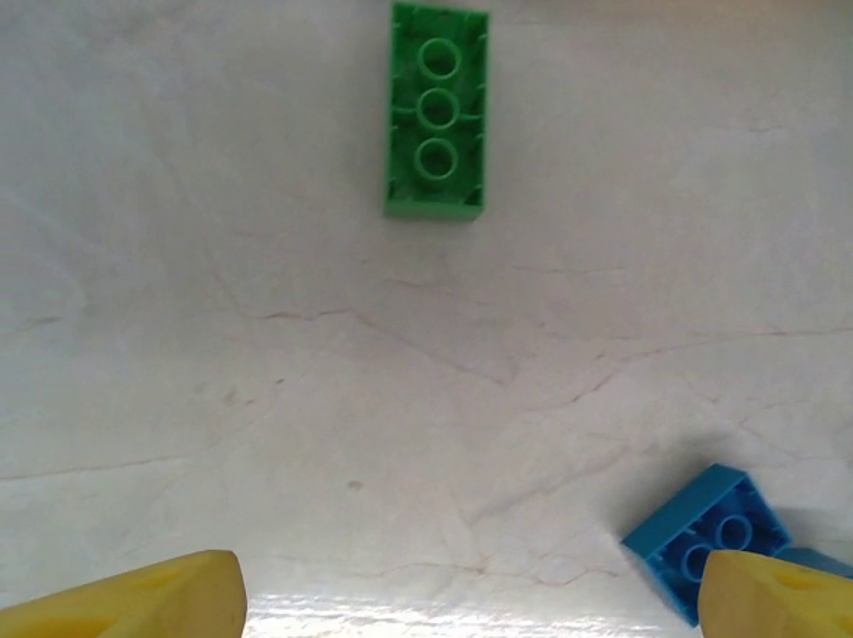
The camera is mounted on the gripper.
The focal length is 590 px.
With respect to the fingertips, the blue brick at (721,512) shows up on the right side of the frame.
In the photo, the blue brick at (721,512) appears, relative to the small green studded plastic brick at (441,44), more to the right.
Vertical direction in the photo, the small green studded plastic brick at (441,44) to the blue brick at (721,512): down.
